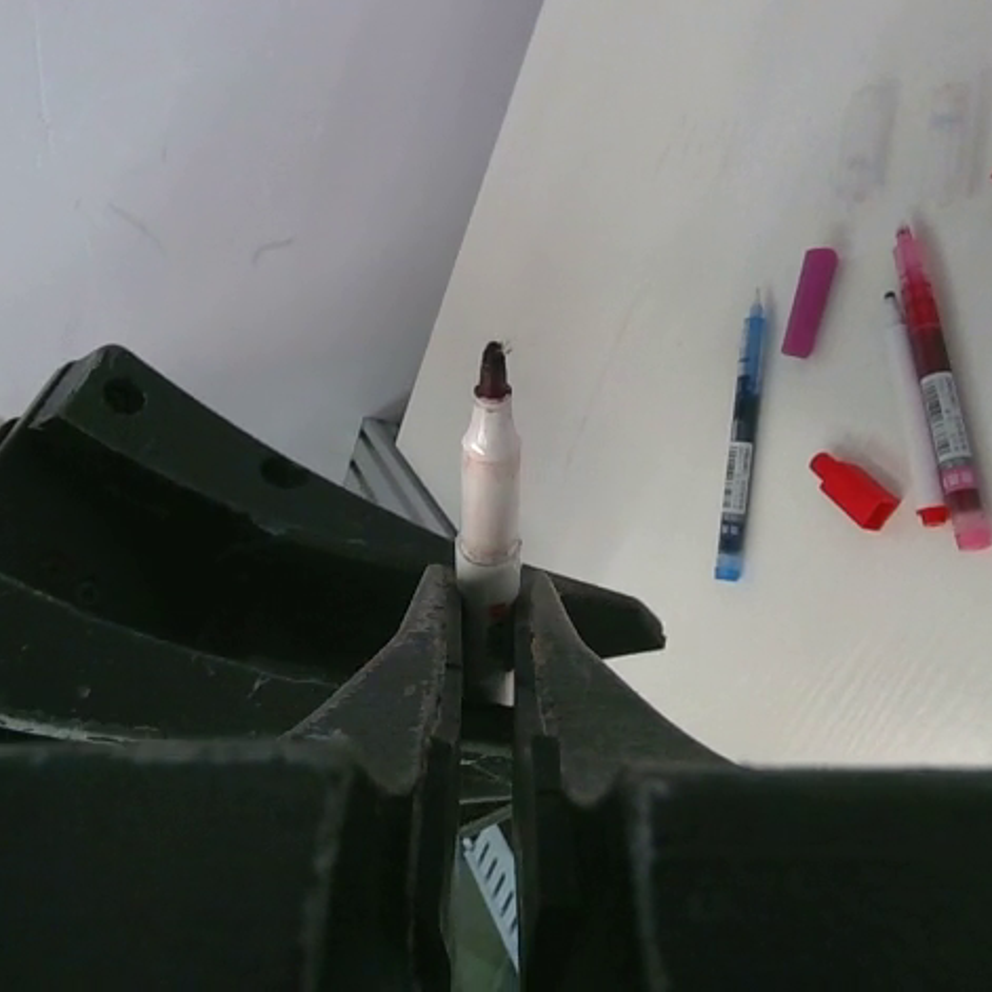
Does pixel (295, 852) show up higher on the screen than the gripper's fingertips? No.
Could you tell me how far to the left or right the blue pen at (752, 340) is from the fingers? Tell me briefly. About 107mm to the right, I think.
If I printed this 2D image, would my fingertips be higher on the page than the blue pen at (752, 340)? No.
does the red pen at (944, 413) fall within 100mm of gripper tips No.
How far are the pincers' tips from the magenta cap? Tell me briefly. approx 233mm
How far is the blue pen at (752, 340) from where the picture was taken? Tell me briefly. 344mm from the camera.
